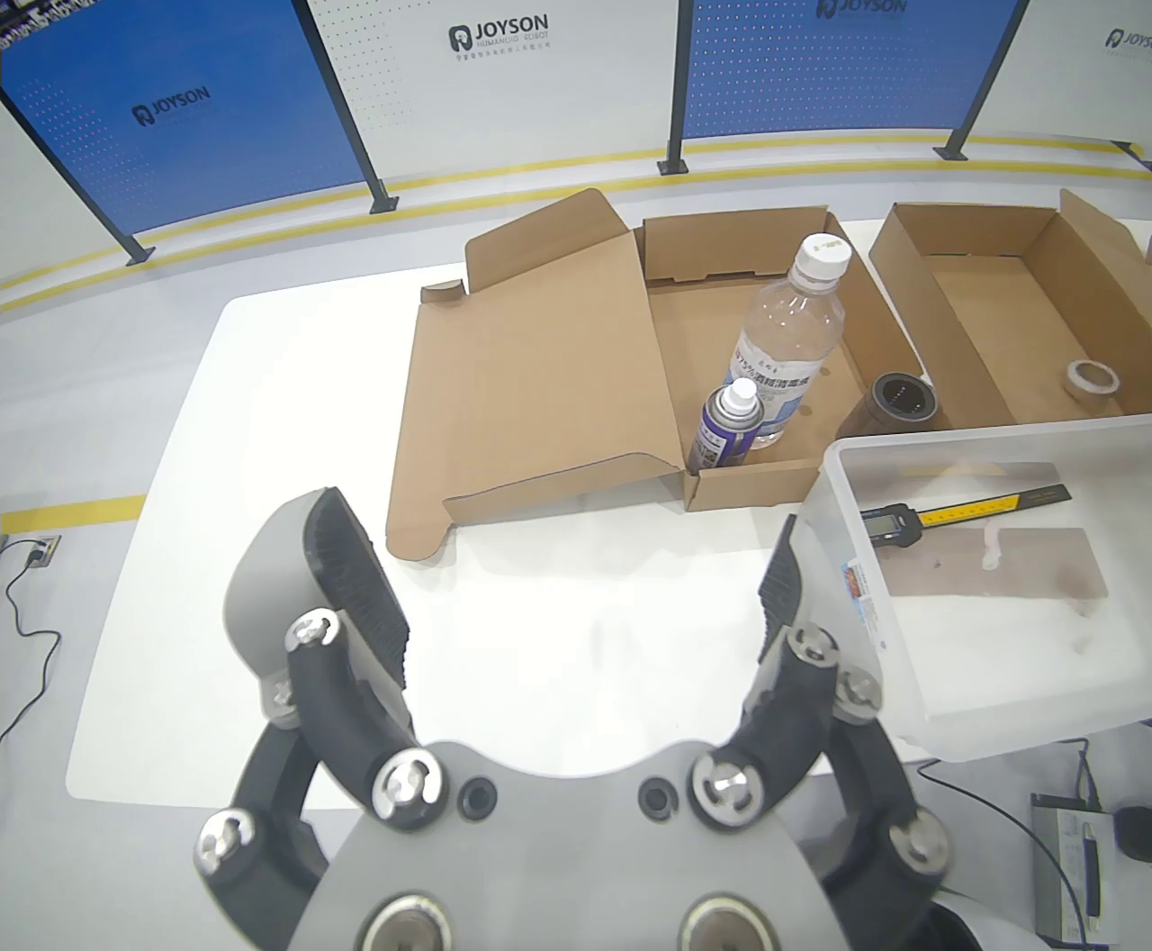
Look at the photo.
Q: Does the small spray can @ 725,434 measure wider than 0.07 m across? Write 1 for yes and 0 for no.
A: 0
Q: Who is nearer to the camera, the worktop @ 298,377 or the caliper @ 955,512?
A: caliper
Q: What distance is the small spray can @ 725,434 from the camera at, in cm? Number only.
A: 31.7
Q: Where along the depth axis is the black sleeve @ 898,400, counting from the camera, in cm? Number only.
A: 34.6
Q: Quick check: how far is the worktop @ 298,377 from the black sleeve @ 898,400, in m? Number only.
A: 0.619
